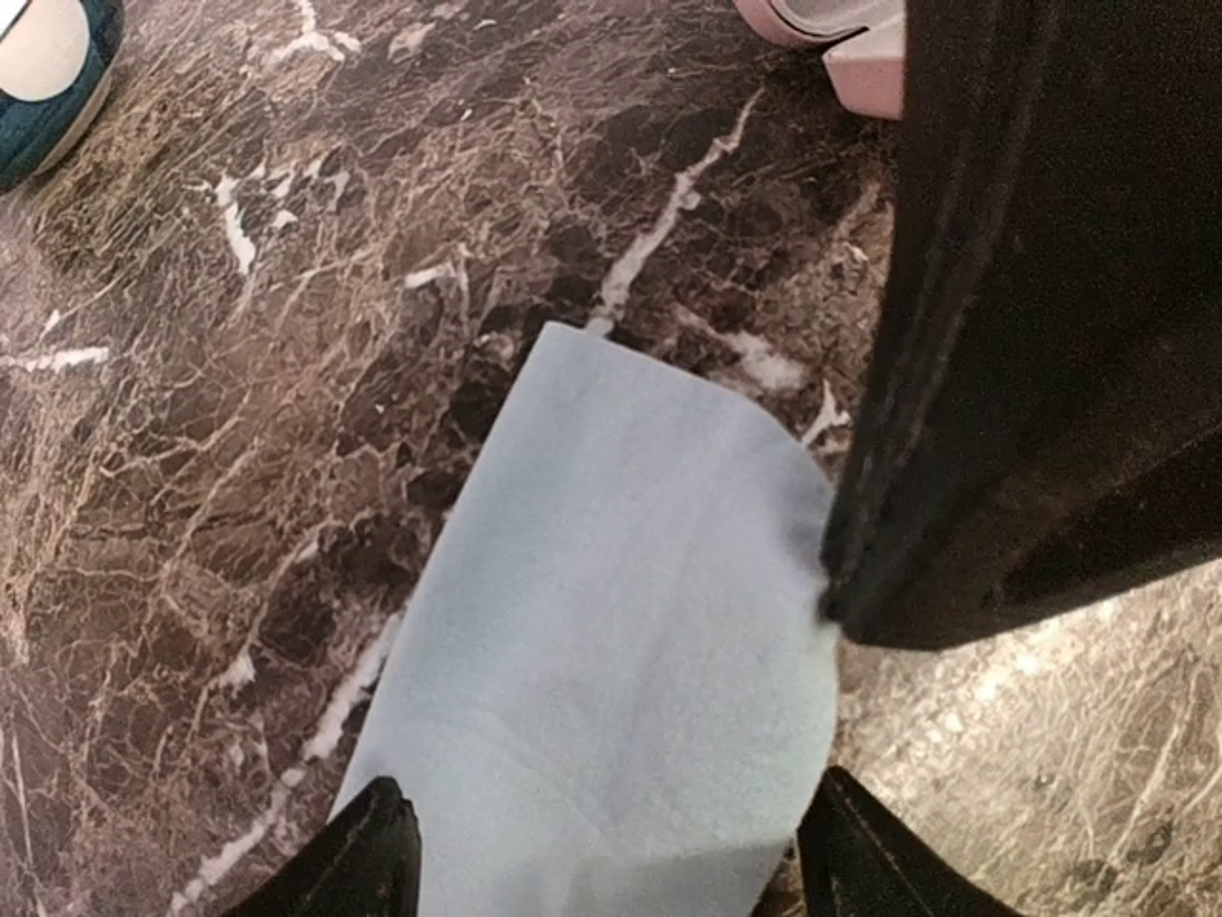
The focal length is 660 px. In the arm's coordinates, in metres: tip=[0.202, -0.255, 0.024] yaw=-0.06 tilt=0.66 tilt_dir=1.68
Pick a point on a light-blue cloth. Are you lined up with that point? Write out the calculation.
Light-blue cloth: at (600, 721)
Going straight down, the gripper lands at: (617, 792)
Offset right in the picture ≈ -0.004 m
Offset up in the picture ≈ 0.013 m
Picture right, in the arm's axes = (cos(yaw), sin(yaw)) = (cos(-0.06), sin(-0.06)) = (0.998, -0.060)
Picture up, in the arm's axes = (-sin(yaw), cos(yaw)) = (0.060, 0.998)
Move = offset right × picture right + offset up × picture up = -0.004 × (0.998, -0.060) + 0.013 × (0.060, 0.998) = (-0.003, 0.013) m
New position = tip + move = (0.202, -0.255) + (-0.003, 0.013) = (0.199, -0.242) m
Distance to move = √((-0.003)² + 0.013²) = 0.013 m
Lined up (within 0.02 m)? 0.013 < 0.02, so yes
